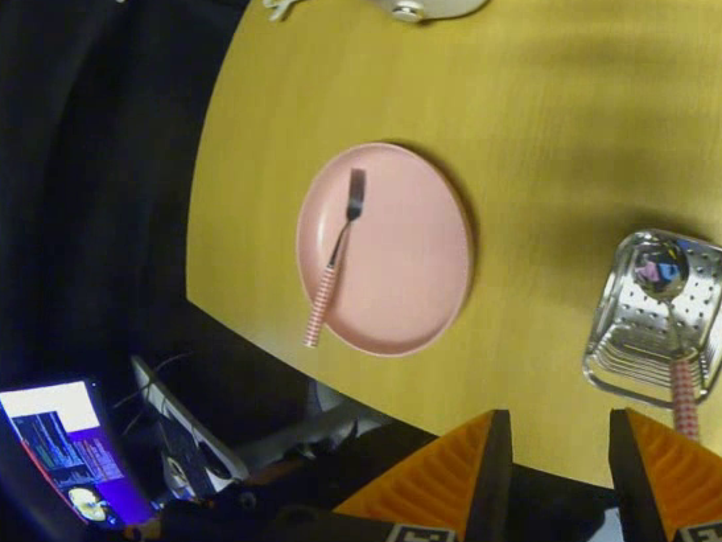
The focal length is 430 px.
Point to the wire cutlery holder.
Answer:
(630, 340)

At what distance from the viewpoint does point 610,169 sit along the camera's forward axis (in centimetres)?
26.5

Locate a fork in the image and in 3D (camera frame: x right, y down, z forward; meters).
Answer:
[331,267], at (-0.030, -0.003, 0.439)

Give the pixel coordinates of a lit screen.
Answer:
[69,452]

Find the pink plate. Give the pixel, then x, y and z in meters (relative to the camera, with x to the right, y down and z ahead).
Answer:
(412,266), at (0.047, -0.005, 0.392)

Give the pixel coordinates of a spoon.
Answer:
(660, 269)

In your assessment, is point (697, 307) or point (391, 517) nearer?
point (391, 517)

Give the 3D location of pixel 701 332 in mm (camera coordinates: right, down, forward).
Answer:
(221, 53, 221)

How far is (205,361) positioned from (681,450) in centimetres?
138.5

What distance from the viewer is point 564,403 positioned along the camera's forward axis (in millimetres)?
314

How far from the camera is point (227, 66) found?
0.65m

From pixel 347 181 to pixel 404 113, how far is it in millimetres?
94

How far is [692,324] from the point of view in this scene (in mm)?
225

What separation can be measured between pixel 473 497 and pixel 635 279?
0.711ft

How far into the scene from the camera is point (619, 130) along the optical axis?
0.839 ft

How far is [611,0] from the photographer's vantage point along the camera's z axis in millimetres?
242

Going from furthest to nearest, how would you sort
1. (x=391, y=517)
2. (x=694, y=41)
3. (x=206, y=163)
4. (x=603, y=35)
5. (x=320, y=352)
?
(x=206, y=163), (x=320, y=352), (x=603, y=35), (x=694, y=41), (x=391, y=517)

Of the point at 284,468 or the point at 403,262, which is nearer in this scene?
the point at 403,262

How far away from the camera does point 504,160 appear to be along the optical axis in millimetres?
324

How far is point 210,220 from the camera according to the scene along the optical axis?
661 mm

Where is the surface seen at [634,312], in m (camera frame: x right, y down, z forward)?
(0.181, 0.035, 0.249)

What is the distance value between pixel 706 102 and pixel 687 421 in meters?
0.25
